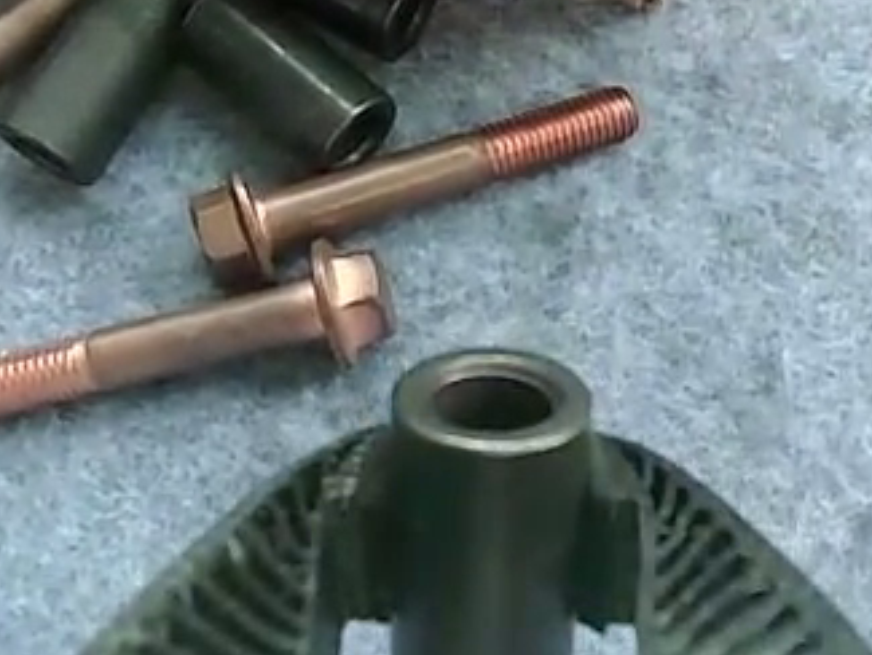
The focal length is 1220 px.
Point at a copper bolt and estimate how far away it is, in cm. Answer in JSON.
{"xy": [245, 229], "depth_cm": 18.6}
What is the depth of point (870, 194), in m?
0.211
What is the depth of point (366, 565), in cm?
11.2
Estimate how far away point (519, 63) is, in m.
0.216
